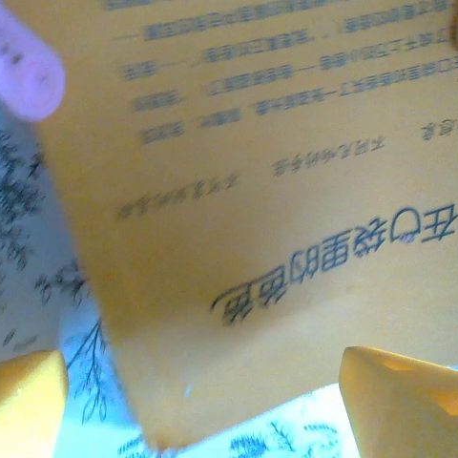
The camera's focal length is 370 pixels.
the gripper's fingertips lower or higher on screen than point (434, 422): Higher.
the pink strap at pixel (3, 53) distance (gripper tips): 84 mm.
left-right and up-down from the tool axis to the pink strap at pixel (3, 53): 42 mm left and 71 mm up.
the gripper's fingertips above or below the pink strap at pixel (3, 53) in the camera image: Below.
